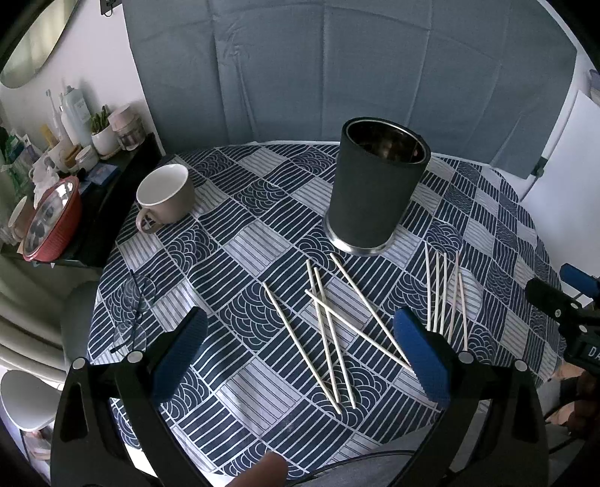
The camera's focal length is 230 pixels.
The depth of the point at x=226, y=90 is 14.8 inches.
From the viewpoint of this photo, the point at x=174, y=236 is 13.7 inches away.
The camera is separated from the point at x=335, y=396 by 8.8 inches.
The real-world distance between the point at x=260, y=378 and the point at x=148, y=241 is approximately 11.4 inches.
When the point at x=148, y=241 and the point at x=260, y=378 are compared by camera distance, the farther is the point at x=148, y=241.
The depth at the point at x=424, y=138 is 18.4 inches.
